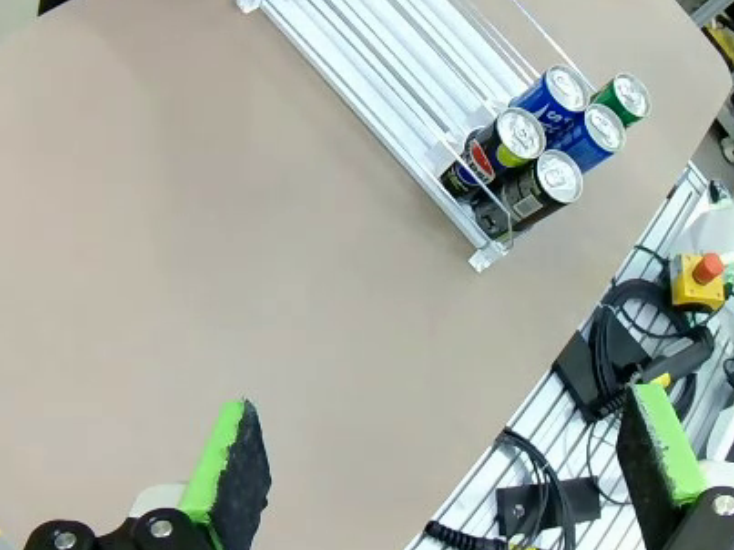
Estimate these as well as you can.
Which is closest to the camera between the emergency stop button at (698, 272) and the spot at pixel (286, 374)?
The spot at pixel (286, 374).

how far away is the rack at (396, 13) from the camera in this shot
71.3 cm.

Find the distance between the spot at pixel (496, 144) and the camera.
56.8 cm.

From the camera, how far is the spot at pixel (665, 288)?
95.8 cm.

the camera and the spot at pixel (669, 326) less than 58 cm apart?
No.

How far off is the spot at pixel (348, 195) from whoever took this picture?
62.9 cm.

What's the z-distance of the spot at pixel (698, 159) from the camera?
225.5 cm.

